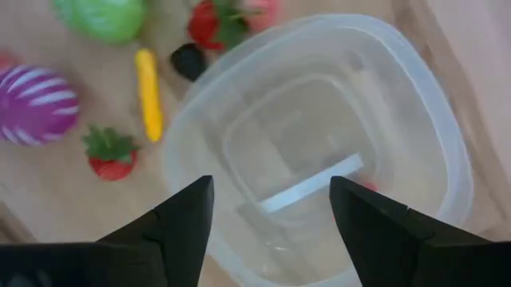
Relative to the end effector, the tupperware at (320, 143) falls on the right.
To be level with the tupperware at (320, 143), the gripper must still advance 98 millimeters.
